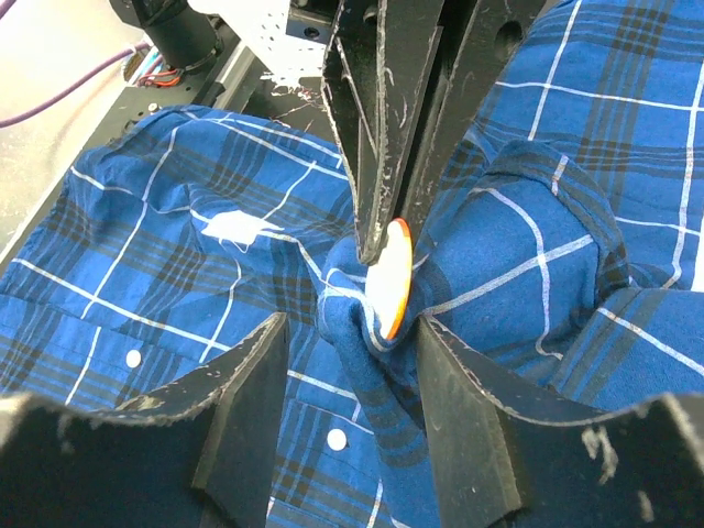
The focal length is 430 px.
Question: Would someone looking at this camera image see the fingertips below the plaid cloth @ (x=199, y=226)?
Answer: yes

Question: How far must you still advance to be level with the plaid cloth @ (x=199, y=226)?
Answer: 16 cm

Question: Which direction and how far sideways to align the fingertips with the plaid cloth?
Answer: left 12 cm

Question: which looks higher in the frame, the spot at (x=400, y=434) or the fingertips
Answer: the fingertips

